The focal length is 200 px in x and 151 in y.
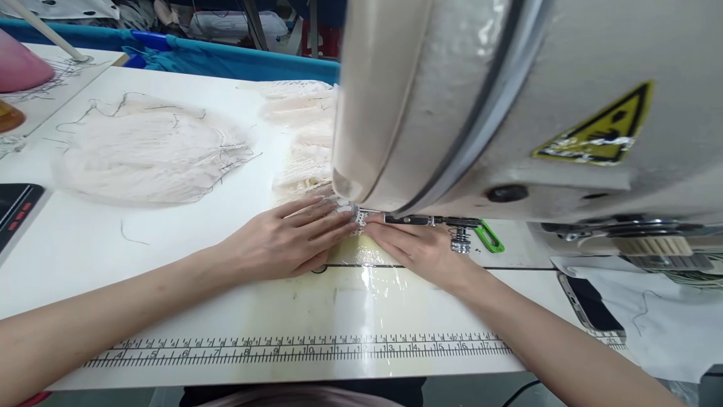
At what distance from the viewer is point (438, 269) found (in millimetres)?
193

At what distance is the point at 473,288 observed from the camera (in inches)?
8.07

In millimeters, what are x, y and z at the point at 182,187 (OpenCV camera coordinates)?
(-218, -26, 225)

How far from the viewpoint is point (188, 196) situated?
0.230m

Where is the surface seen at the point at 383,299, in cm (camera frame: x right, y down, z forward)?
(2.3, 13.9, 22.4)

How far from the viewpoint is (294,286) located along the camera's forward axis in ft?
0.697

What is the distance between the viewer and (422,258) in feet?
0.613

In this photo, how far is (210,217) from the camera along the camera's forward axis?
248mm

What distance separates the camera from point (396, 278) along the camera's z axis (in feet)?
0.787

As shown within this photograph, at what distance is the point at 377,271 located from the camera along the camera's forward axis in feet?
0.785

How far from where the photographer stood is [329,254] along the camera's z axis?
22.6 centimetres
